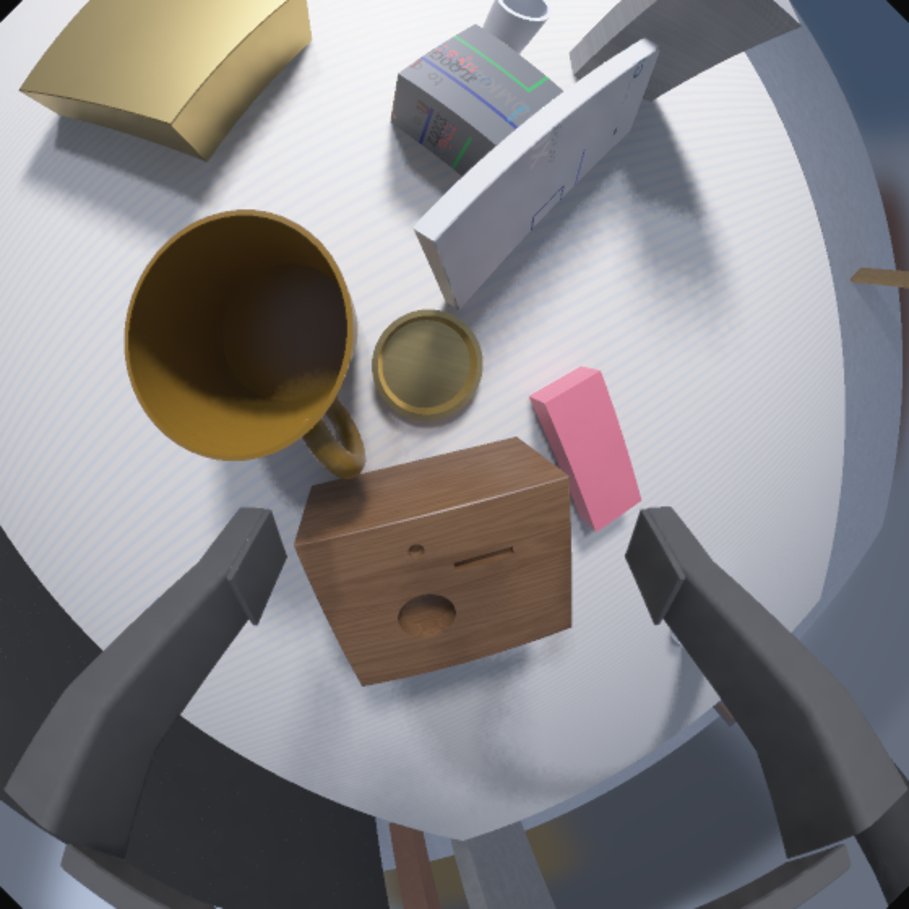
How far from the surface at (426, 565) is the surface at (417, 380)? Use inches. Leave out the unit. 3.8
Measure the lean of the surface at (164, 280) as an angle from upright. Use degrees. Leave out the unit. 1
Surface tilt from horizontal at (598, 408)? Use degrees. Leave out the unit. 0
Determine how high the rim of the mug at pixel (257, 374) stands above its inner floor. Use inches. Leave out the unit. 3.4
